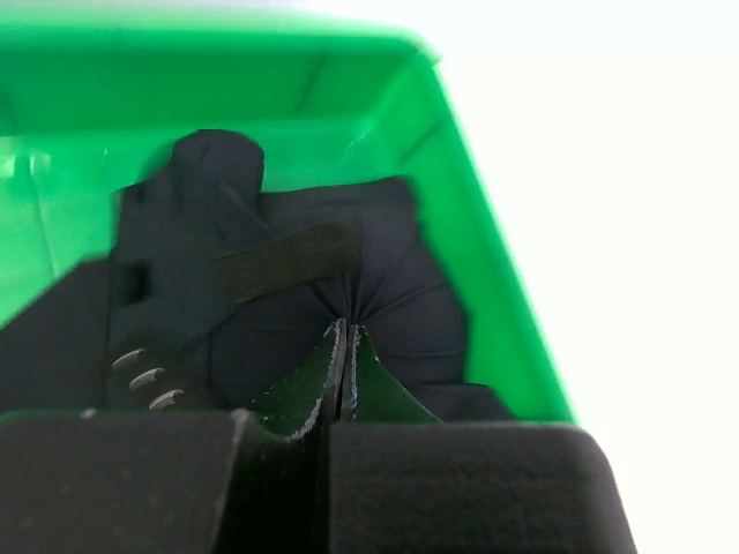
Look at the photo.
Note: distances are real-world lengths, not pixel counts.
point-to-point distance point (298, 64)–point (192, 162):
6.7 centimetres
distance point (47, 185) to point (501, 83):
30.3 centimetres
nearer item, point (501, 83) vs point (280, 344):
Point (280, 344)
point (523, 307) depth:
20.8 centimetres
point (47, 185) observed depth:
19.3 centimetres
range to point (192, 162):
19.4 centimetres
depth to point (298, 64):
20.7 centimetres
point (736, 290) distance to camera:
39.7 centimetres
